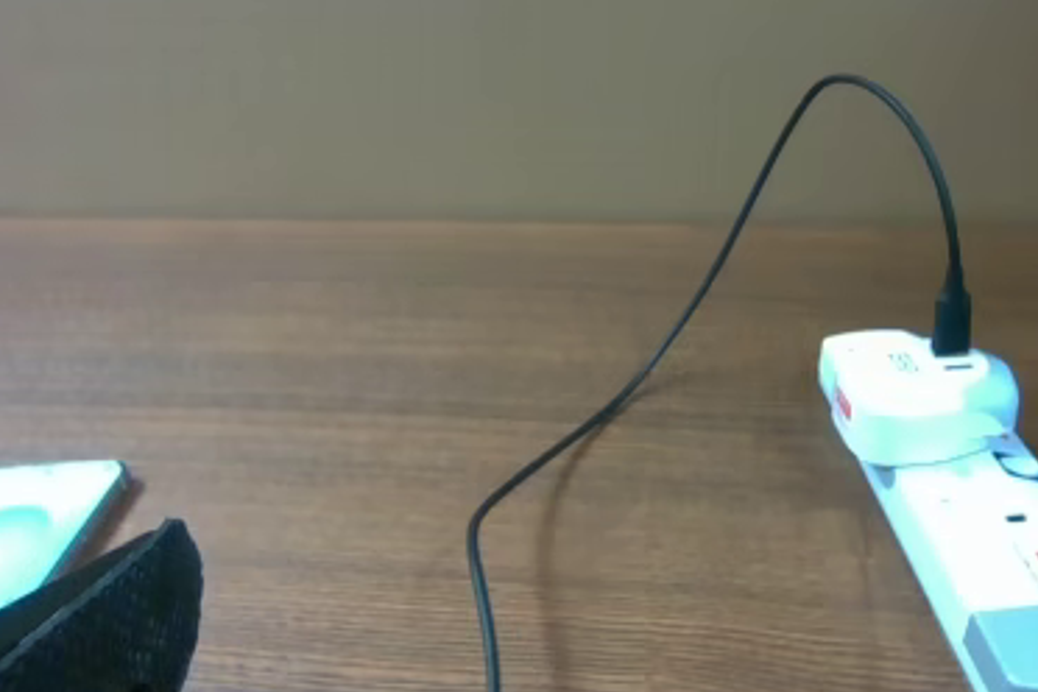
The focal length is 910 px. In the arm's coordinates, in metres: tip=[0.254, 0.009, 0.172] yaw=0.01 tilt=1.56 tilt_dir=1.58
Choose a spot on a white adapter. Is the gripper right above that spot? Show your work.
White adapter: at (989, 525)
Spot straight below the gripper: below the picture
Offset right in the picture ≈ 0.125 m
Offset up in the picture ≈ 0.185 m
Picture right, in the arm's axes = (cos(yaw), sin(yaw)) = (cos(0.01), sin(0.01)) = (1.000, 0.010)
Picture up, in the arm's axes = (-sin(yaw), cos(yaw)) = (-0.010, 1.000)
Move = offset right * picture right + offset up * picture up = 0.125 * (1.000, 0.010) + 0.185 * (-0.010, 1.000) = (0.123, 0.186) m
Goal = tip + move = (0.254, 0.009) + (0.123, 0.186) = (0.377, 0.195) m
Distance to move = sqrt(0.123^2 + 0.186^2) = 0.223 m
Lined up (within 0.02 m)? 0.223 >= 0.02, so no
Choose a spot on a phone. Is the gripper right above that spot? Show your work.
Phone: at (4, 537)
Spot straight below the gripper: below the picture
Offset right in the picture ≈ -0.259 m
Offset up in the picture ≈ 0.202 m
Picture right, in the arm's axes = (cos(yaw), sin(yaw)) = (cos(0.01), sin(0.01)) = (1.000, 0.010)
Picture up, in the arm's axes = (-sin(yaw), cos(yaw)) = (-0.010, 1.000)
Move = offset right * picture right + offset up * picture up = -0.259 * (1.000, 0.010) + 0.202 * (-0.010, 1.000) = (-0.261, 0.199) m
Goal = tip + move = (0.254, 0.009) + (-0.261, 0.199) = (-0.007, 0.208) m
Distance to move = sqrt((-0.261)^2 + 0.199^2) = 0.328 m
Lined up (within 0.02 m)? 0.328 >= 0.02, so no
